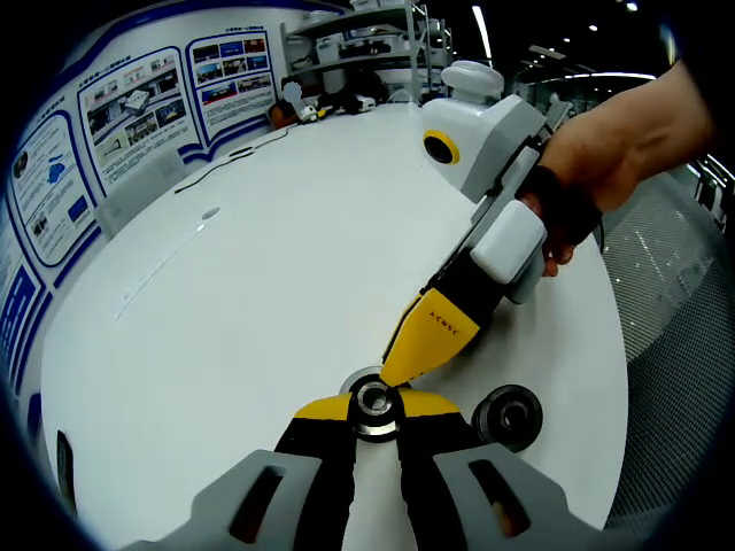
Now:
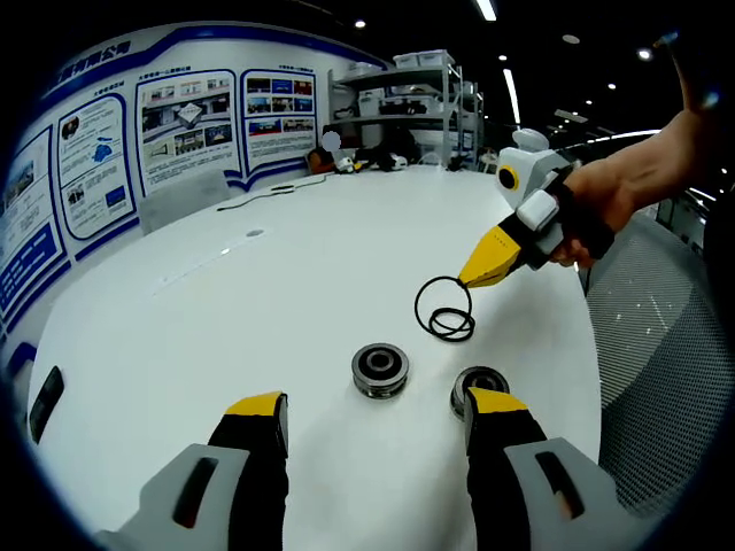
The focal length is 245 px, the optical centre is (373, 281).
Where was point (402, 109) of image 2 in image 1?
[364, 50]
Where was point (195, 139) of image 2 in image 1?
[147, 124]
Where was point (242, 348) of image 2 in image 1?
[210, 382]
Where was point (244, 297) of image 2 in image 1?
[202, 307]
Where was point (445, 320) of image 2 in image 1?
hidden
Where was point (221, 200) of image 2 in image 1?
[179, 179]
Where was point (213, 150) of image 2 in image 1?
[167, 130]
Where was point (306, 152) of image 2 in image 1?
[266, 108]
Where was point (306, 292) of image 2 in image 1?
[270, 288]
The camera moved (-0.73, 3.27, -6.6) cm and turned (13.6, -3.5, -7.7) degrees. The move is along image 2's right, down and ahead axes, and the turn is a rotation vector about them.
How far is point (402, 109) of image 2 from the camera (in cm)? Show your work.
Match in image 1: (364, 50)
Lens distortion: too large to triangulate
Depth ≈ 202.0 cm
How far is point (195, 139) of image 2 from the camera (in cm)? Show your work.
Match in image 1: (147, 124)
Lens distortion: too large to triangulate
Depth ≈ 130.9 cm
